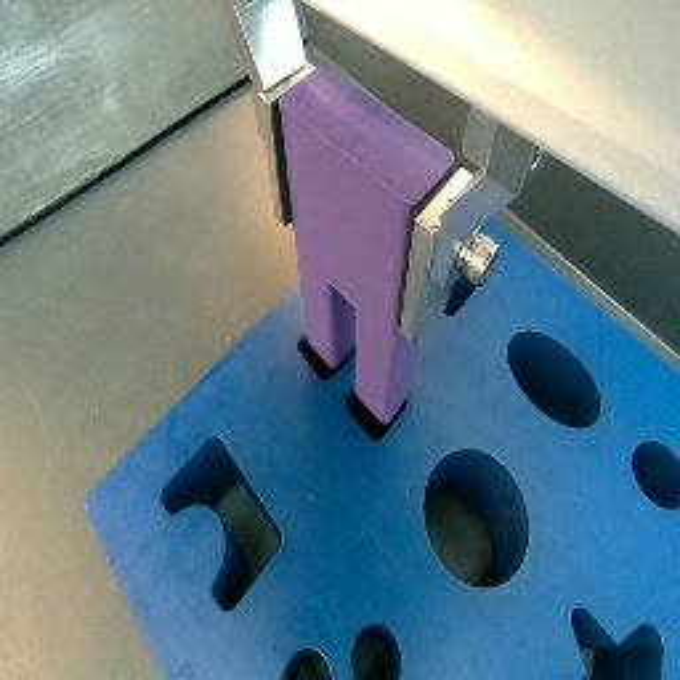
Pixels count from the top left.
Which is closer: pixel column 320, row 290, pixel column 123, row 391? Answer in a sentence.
In the depth comparison of pixel column 320, row 290 and pixel column 123, row 391, the closer one is pixel column 320, row 290.
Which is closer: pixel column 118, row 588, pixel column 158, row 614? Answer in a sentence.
In the depth comparison of pixel column 118, row 588 and pixel column 158, row 614, the closer one is pixel column 158, row 614.
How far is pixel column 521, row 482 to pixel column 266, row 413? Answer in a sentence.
As the crow flies, pixel column 521, row 482 to pixel column 266, row 413 is 115 mm.
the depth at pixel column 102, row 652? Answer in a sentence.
Pixel column 102, row 652 lies at roughly 200 mm from the camera.
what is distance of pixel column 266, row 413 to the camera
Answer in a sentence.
Looking through the camera, pixel column 266, row 413 is about 194 mm away.
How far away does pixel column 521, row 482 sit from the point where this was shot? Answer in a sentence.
The range from the camera to pixel column 521, row 482 is 177 mm.
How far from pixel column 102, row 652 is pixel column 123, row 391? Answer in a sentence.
The straight-line distance between pixel column 123, row 391 and pixel column 102, row 652 is 108 mm.
